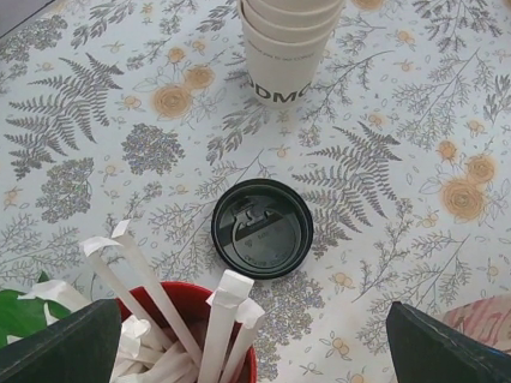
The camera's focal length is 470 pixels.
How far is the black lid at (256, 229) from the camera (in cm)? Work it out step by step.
Physical size ≈ 9.2 cm
Edges: (211, 229), (312, 229)
Size in pixels = 312 − 211 = 101 px
Depth = focal length × physical size ÷ size in pixels = 470 × 9.2 ÷ 101 = 42.8 cm
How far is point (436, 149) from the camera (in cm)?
48.7
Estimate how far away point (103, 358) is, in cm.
13.6
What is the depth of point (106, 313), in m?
0.137
